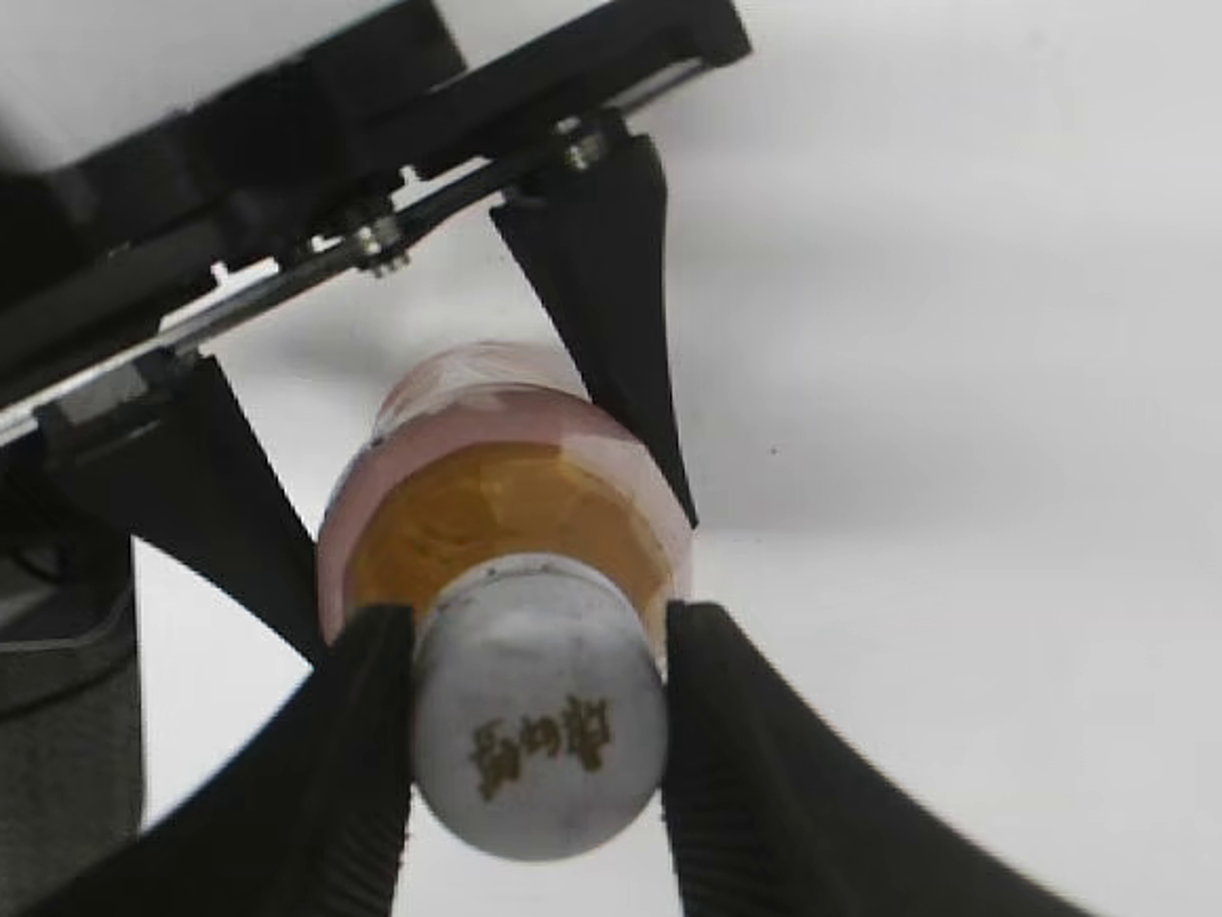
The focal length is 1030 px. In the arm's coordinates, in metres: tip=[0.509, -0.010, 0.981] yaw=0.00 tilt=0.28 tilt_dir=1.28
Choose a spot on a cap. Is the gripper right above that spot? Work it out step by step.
Cap: pixel (538, 728)
Going straight down, the gripper lands at: (542, 684)
Gap right in the picture ≈ -0.002 m
Gap up in the picture ≈ 0.001 m
Picture right, in the arm's axes = (cos(yaw), sin(yaw)) = (cos(0.00), sin(0.00)) = (1.000, 0.000)
Picture up, in the arm's axes = (-sin(yaw), cos(yaw)) = (0.000, 1.000)
Move = gap right * picture right + gap up * picture up = -0.002 * (1.000, 0.000) + 0.001 * (0.000, 1.000) = (-0.002, 0.001) m
Goal = tip + move = (0.509, -0.010) + (-0.002, 0.001) = (0.507, -0.009) m
Distance to move = sqrt((-0.002)^2 + 0.001^2) = 0.002 m
Lined up (within 0.02 m)? 0.002 < 0.02, so yes
